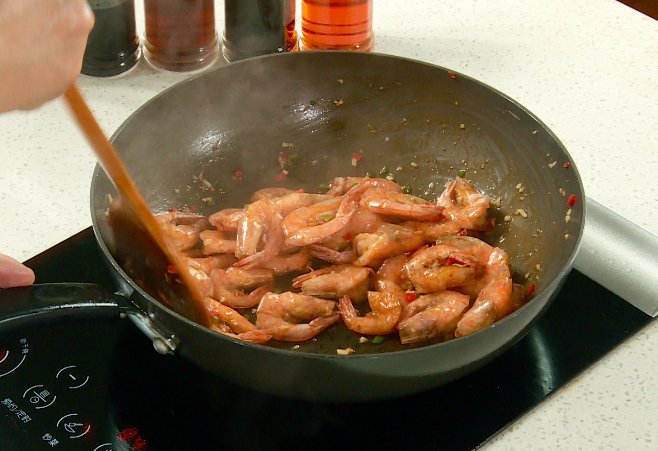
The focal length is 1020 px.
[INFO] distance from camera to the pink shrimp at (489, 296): 63.7 cm
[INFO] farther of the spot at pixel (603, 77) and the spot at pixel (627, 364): the spot at pixel (603, 77)
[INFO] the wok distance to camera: 77.7 cm
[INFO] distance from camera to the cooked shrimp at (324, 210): 72.4 cm
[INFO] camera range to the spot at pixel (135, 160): 68.3 cm
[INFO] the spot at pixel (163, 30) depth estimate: 80.8 cm
